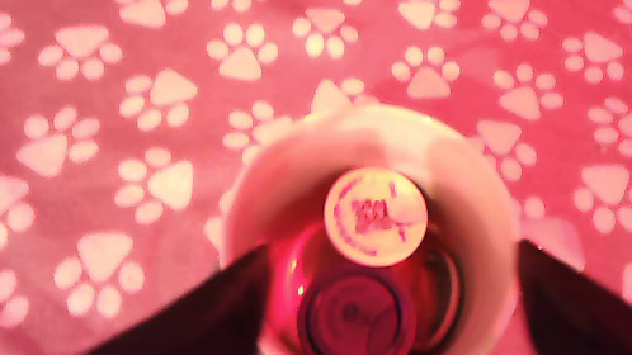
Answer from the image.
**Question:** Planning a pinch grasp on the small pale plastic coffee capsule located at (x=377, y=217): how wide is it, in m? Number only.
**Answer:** 0.034

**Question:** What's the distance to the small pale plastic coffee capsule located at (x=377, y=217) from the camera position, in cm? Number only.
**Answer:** 19.2

